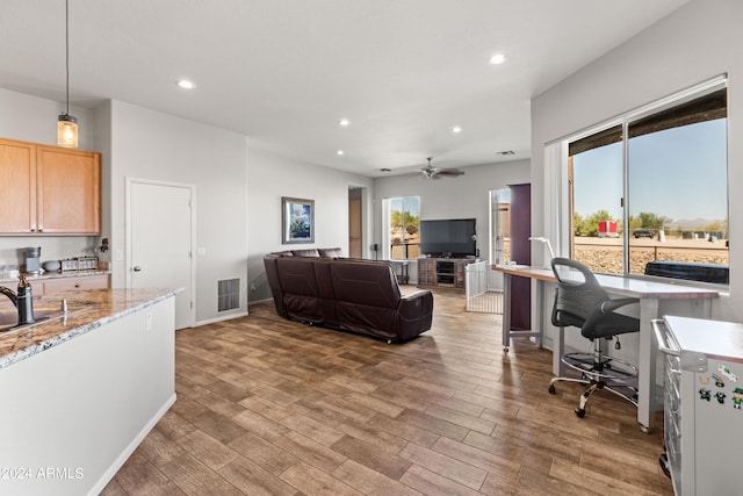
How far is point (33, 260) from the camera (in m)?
3.813
